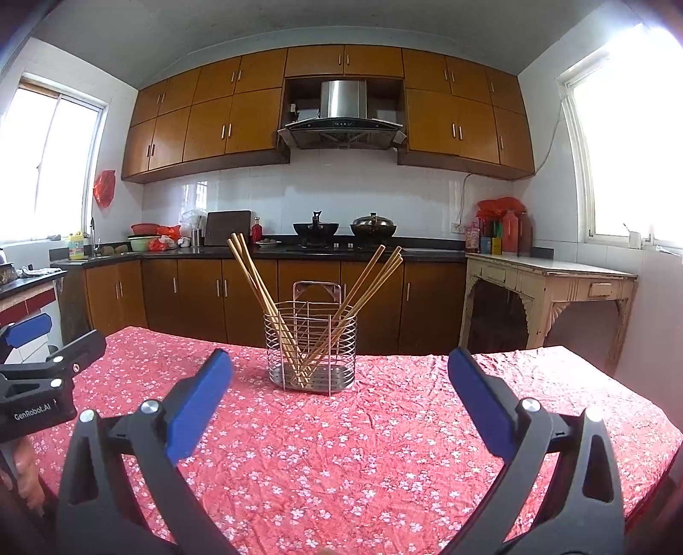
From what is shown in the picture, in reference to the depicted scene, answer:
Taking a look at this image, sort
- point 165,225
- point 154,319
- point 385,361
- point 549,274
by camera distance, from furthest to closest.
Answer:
point 165,225 > point 154,319 > point 549,274 > point 385,361

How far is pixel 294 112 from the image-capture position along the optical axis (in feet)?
5.978

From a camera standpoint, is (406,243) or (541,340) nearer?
(541,340)

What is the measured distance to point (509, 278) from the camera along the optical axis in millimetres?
950

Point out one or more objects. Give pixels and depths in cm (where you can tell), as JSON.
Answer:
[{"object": "red flowered tablecloth", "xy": [342, 448], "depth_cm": 26.9}, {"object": "wire utensil holder", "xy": [312, 348]}]

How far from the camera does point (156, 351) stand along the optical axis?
18.04 inches

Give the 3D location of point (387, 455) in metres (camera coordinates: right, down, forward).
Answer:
(0.056, 0.209, 0.256)

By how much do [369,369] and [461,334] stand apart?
122.6 centimetres

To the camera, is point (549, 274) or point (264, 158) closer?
point (549, 274)

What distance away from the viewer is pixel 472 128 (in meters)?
1.525

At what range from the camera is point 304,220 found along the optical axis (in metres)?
2.039

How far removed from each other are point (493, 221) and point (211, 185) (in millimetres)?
2413

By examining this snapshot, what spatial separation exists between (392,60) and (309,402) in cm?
219.1

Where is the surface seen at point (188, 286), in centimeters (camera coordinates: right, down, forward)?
(-102.8, 5.2, 156.6)

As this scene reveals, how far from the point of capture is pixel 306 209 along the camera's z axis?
2.027m

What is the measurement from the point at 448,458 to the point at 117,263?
198.2cm

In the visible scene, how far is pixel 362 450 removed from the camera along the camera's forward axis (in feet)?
0.877

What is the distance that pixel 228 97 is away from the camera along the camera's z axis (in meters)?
1.538
